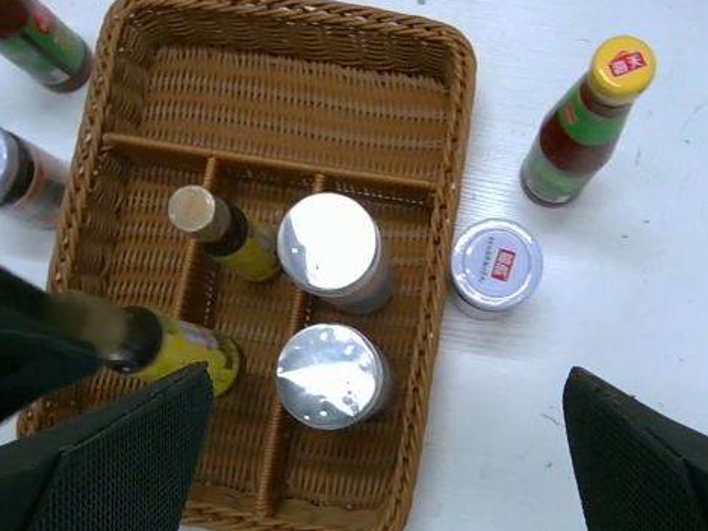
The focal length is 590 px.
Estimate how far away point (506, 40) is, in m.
0.51
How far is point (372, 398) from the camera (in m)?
0.33
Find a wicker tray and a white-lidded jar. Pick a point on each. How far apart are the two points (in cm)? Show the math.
Wicker tray: at (274, 100), depth ~ 50.2 cm
White-lidded jar: at (495, 260), depth ~ 39.5 cm
Gap across the image ~ 22.6 cm
Depth gap = 50.2 - 39.5 = 10.7 cm
Total distance = sqrt(gap across the image**2 + depth gap**2) = sqrt(22.6**2 + 10.7**2) = 25.0 cm
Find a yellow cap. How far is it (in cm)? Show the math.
Location: (624, 62)
Opposite edges: (599, 46), (642, 90)
Size in the image = sqrt((642 - 599)**2 + (90 - 46)**2) = 62 px
Physical size ~ 3.3 cm
Depth = focal length * physical size / size in the image = 590 * 3.3 / 62 = 31.4 cm
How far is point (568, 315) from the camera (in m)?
0.48
